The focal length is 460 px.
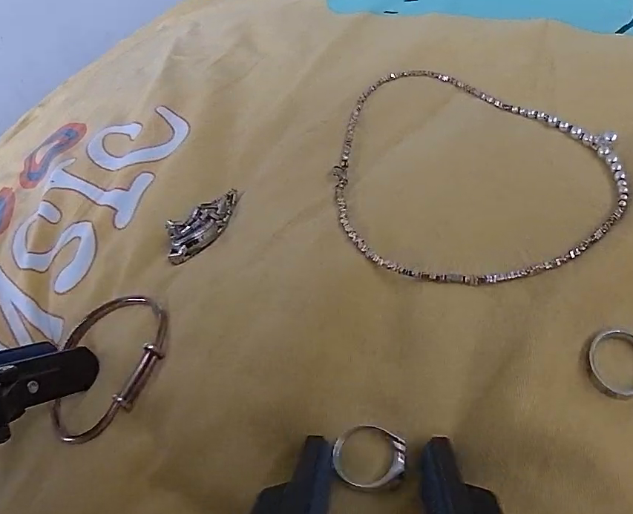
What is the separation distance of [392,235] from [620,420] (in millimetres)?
97

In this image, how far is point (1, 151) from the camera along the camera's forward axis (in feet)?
1.674

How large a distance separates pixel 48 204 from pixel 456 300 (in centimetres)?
27.5

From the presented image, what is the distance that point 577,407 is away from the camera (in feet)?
0.325

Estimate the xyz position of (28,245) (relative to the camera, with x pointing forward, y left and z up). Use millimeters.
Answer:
(252, 185, 15)

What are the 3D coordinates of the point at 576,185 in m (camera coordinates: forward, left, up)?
(0.149, -0.094, 0.030)

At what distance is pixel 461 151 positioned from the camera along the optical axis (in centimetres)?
17.9

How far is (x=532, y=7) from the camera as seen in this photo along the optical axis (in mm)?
275

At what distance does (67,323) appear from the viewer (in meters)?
0.193

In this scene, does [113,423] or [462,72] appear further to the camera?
[462,72]

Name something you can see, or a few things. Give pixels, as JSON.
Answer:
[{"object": "chain necklace", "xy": [484, 273]}, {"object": "small silver ring", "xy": [369, 458]}, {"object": "plain ring", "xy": [622, 363]}]

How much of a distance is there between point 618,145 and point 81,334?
0.244 meters

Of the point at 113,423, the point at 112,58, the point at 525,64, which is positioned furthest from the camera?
the point at 112,58

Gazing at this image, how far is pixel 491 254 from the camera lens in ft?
0.461

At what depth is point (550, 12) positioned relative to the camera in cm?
26.4

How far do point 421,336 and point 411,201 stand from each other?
60 mm

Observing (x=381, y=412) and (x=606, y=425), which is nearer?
(x=606, y=425)

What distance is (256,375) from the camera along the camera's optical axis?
13.8 cm
